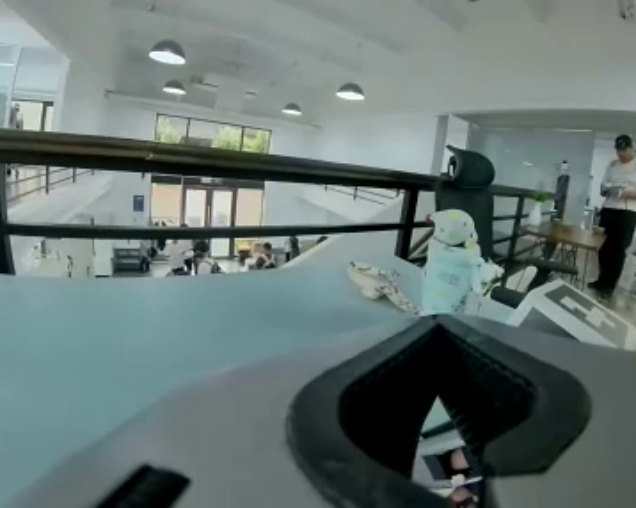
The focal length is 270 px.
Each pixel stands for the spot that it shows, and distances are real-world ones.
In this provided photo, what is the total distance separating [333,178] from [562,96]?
3770mm

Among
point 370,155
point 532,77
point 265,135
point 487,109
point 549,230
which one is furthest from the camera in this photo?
point 265,135

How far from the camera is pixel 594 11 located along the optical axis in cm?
133.1

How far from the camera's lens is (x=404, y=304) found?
1.741 feet

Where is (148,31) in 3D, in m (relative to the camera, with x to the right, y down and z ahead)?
(-3.622, -4.035, 3.776)

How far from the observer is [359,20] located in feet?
11.557

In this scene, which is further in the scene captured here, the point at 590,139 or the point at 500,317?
the point at 590,139

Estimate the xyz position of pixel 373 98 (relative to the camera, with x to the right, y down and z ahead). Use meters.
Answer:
(1.194, -3.508, 5.261)

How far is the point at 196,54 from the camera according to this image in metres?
4.695

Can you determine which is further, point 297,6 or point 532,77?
point 297,6

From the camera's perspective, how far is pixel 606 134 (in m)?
2.448

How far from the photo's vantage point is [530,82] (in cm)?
247.1

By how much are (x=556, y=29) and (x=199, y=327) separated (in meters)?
4.810

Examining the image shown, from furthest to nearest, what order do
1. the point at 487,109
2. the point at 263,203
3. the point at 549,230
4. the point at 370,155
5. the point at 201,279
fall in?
1. the point at 263,203
2. the point at 370,155
3. the point at 487,109
4. the point at 549,230
5. the point at 201,279

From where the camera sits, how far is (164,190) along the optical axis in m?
6.309

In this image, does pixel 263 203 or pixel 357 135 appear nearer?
pixel 357 135

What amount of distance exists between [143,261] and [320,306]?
7.095m

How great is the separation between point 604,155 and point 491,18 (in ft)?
9.874

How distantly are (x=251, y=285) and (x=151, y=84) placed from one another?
268.16 inches

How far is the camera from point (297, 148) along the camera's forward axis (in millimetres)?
6642

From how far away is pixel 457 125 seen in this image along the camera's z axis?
4.112 meters

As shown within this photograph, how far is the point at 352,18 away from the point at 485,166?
14.911 ft

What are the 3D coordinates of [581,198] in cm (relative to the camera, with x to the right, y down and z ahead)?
(419.6, -65.6, 297.0)
